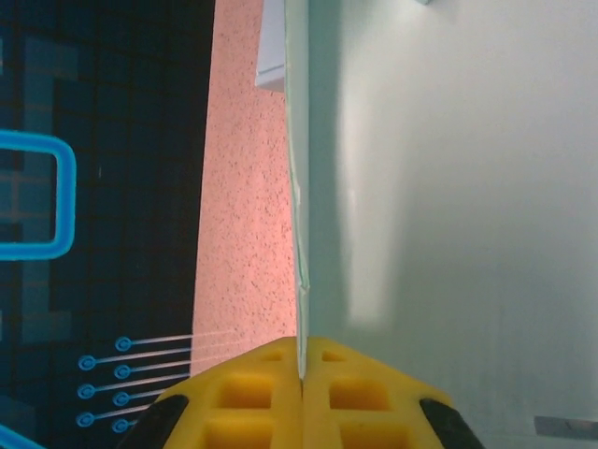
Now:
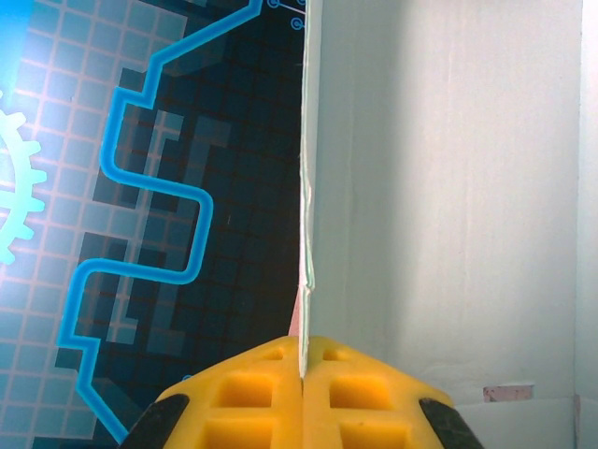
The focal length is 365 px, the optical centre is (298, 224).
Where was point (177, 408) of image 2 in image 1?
on the gripper
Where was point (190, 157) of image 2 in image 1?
[26, 96]
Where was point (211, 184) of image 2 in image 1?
[66, 130]
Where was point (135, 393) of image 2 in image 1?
[20, 392]
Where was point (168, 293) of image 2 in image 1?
[36, 271]
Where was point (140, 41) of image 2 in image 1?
out of view
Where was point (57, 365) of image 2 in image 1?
out of view
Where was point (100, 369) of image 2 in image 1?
out of view
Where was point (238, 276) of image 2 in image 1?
[125, 236]
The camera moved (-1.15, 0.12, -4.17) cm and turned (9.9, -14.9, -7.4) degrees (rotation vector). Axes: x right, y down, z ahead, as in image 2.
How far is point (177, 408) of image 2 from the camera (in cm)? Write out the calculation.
Same point in image 1: it moves with the camera, so can't triangulate
Depth by eye ~ 6.1 cm
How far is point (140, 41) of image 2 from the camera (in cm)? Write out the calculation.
Same point in image 1: out of view, so can't triangulate
Depth by eye ~ 46.7 cm
